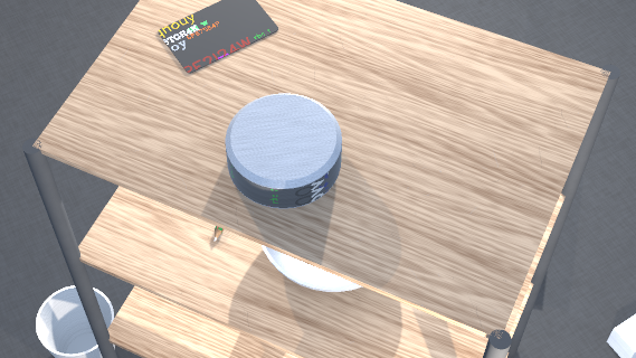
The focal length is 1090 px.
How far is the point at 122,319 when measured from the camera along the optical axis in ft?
3.670

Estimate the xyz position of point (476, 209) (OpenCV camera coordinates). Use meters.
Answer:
(0.115, 0.022, 0.796)

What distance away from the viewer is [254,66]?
869mm

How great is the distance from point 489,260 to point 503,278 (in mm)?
17

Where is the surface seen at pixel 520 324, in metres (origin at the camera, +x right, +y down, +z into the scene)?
(0.225, 0.162, 1.225)

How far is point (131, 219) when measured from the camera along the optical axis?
98.7cm

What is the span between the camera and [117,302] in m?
1.325

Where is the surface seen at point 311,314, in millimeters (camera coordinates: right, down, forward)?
(-6, 117, 936)

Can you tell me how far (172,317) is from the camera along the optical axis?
3.677 ft

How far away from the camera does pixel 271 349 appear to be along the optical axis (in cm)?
110.2

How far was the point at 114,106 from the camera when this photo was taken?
84.6cm

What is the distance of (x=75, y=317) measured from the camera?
4.157 ft

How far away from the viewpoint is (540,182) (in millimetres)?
809
